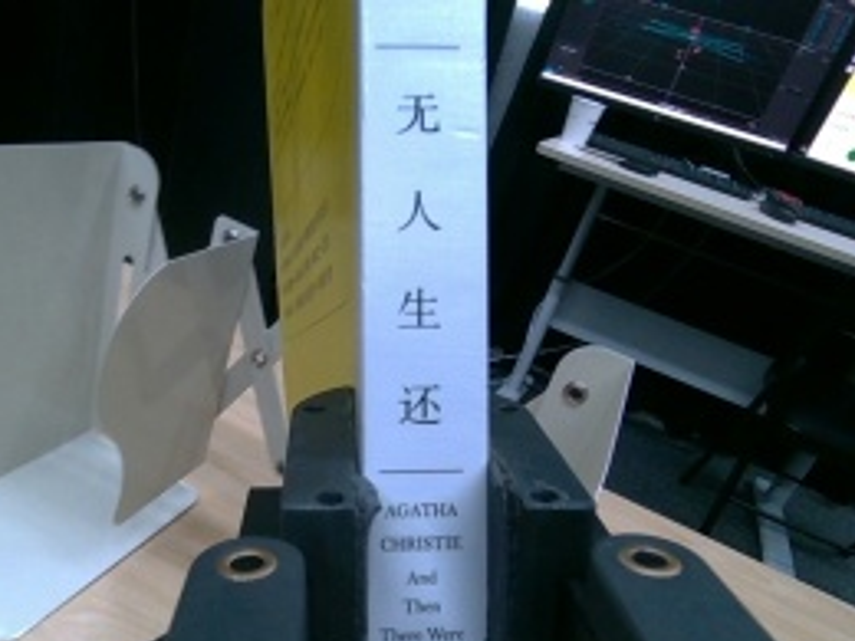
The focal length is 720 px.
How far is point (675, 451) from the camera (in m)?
2.047
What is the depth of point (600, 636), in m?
0.067
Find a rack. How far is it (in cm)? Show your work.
Position in the image: (18, 379)
Edge pixels: (35, 144), (92, 581)
Size in pixels = sqrt((92 - 35)^2 + (581 - 144)^2) = 441 px
Real size: about 19.8 cm
Depth = focal length * real size / size in pixels = 720 * 19.8 / 441 = 32.3 cm
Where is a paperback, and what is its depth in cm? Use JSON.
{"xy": [422, 327], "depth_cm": 8.0}
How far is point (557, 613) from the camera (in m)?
0.075
